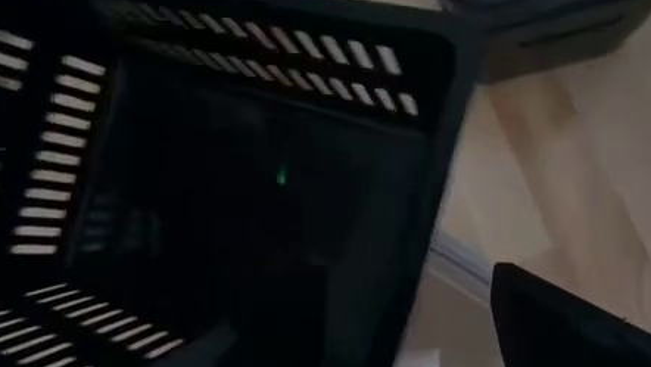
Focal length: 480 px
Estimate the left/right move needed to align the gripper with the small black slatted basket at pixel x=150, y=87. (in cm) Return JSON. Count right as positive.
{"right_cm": -9.6}
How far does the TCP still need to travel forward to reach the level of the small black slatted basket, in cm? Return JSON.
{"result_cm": 8.8}
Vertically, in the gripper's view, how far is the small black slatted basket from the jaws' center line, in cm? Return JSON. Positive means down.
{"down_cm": -3.6}
